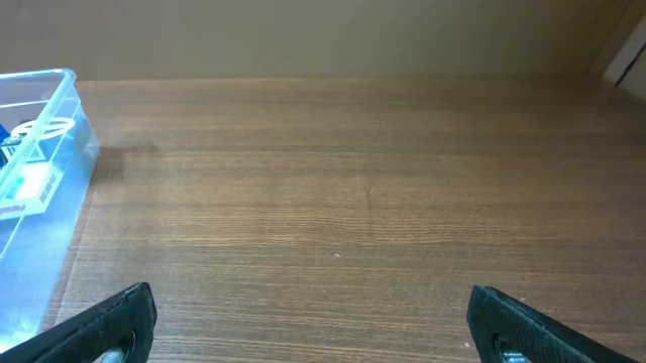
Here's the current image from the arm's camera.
What distance along the pointing axis separates the jaws from the container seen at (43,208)? Answer: 16.9 centimetres.
Quick one: lateral offset from the jaws to the container? Answer: Left: 23.8 centimetres.
